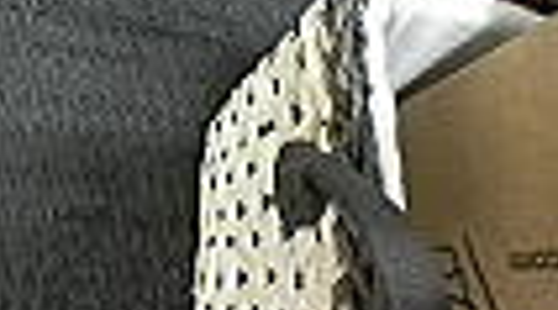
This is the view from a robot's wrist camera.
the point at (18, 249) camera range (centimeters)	25.0
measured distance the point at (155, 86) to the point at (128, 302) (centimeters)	12.9
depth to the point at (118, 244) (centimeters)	26.9
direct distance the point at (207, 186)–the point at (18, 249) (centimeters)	10.2
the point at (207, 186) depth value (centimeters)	27.5
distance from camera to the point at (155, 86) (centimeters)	29.9
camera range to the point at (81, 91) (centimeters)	28.2
